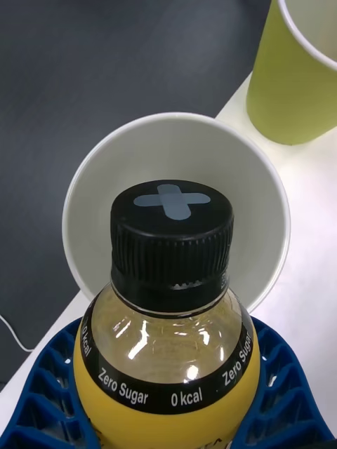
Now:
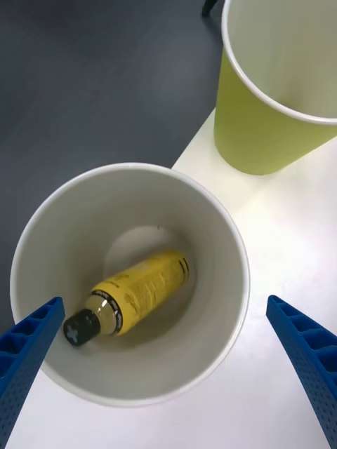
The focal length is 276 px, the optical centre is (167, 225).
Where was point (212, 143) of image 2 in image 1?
[243, 110]
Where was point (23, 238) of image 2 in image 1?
[77, 180]
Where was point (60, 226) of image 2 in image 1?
[105, 174]
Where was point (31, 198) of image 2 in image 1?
[51, 171]
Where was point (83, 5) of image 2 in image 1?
out of view
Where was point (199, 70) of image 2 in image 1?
[223, 44]
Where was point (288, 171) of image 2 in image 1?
[318, 141]
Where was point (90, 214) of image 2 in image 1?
[130, 168]
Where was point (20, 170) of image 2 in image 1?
[40, 142]
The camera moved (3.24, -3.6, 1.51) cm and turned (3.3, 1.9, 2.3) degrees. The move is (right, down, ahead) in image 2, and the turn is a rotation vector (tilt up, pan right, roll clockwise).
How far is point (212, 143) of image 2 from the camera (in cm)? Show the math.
Match in image 1: (243, 110)
Lens distortion: small
With the camera's turn undone = (243, 110) rotated by (-3.3, -1.9, -2.3) degrees = (227, 126)
Shift in y = 126 − 143 = -17 px
Pixels from centre = 126 − 225 = -99 px
Depth = (focal length × move down − pixels from centre × move ahead) / shift = (276 × (-3.6) − (-99) × 1.51) / (-17) = (-993.6 − (-149.49)) / (-17) = -844.11 / (-17) = 49.7 cm
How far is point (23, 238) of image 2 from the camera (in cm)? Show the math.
Match in image 1: (77, 180)
Lens distortion: small
With the camera's turn undone = (77, 180) rotated by (-3.3, -1.9, -2.3) degrees = (66, 200)
Shift in x = 66 − 23 = 43 px
Pixels from centre = 66 − 167 = -101 px
Depth = (focal length × move right − pixels from centre × move ahead) / shift = (276 × 3.24 − (-101) × 1.51) / 43 = (894.24 − (-152.51)) / 43 = 1046.75 / 43 = 24.3 cm
